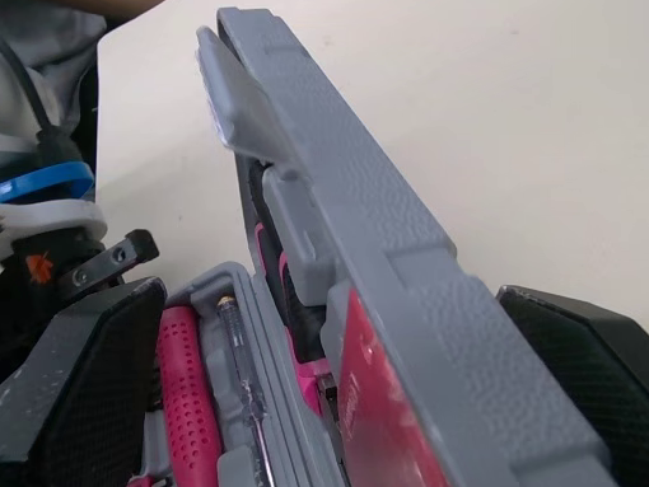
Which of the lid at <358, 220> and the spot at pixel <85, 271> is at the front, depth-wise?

The lid at <358, 220>

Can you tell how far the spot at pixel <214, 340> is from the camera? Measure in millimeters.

About 242 millimeters

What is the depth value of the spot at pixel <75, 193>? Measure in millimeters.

About 221 millimeters

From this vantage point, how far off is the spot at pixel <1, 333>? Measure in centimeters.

About 18.7 centimeters

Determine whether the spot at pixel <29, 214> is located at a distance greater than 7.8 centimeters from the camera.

Yes

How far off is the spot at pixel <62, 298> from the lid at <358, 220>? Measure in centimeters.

About 15.4 centimeters

